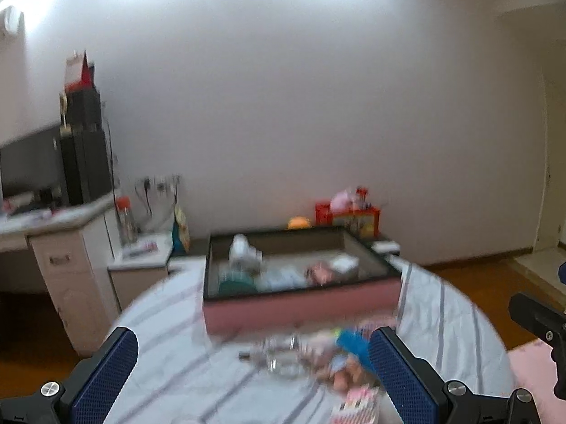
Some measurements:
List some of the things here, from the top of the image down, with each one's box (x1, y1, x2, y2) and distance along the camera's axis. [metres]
1. black speaker: [62, 87, 102, 134], 1.028 m
2. black computer monitor: [0, 124, 61, 198], 1.164 m
3. black speaker: [58, 130, 112, 206], 1.108 m
4. red toy shelf: [315, 202, 380, 238], 1.404 m
5. pink storage box: [203, 226, 401, 334], 0.354 m
6. white desk: [108, 233, 173, 311], 1.224 m
7. blue plastic object: [336, 330, 376, 373], 0.258 m
8. clear plastic object: [239, 335, 308, 378], 0.293 m

